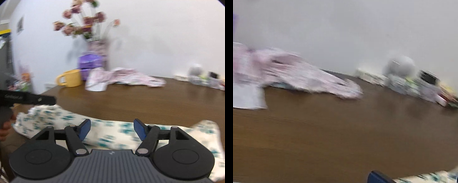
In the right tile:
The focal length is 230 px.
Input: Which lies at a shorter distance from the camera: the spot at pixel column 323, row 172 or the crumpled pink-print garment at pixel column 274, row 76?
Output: spot at pixel column 323, row 172
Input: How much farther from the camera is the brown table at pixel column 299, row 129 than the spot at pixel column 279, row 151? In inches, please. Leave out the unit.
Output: 2.7
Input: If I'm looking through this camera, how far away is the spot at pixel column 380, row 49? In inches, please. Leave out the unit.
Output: 33.0
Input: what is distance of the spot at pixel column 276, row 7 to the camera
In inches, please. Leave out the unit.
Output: 25.7
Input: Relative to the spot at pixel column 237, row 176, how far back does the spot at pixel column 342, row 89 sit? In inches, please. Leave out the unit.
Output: 14.7
